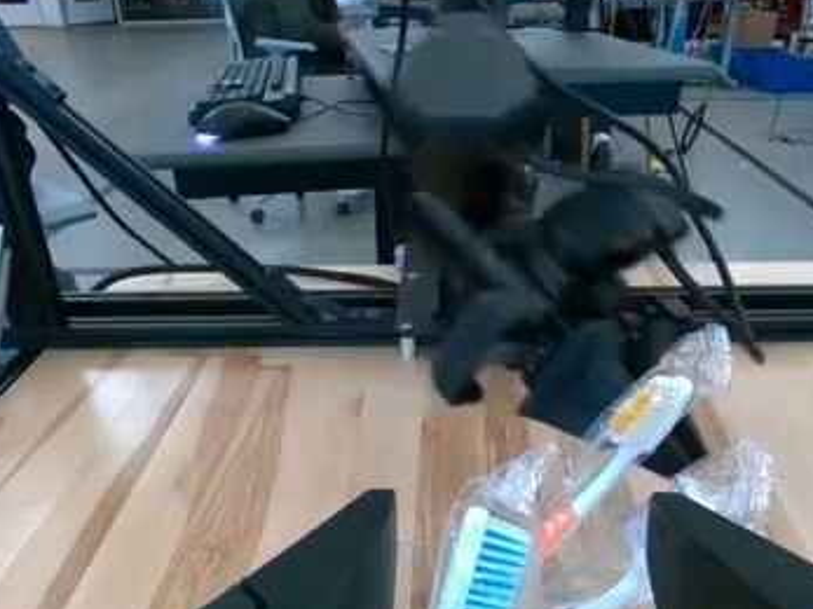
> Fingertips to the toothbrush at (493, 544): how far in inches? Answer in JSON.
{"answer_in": 2.3}
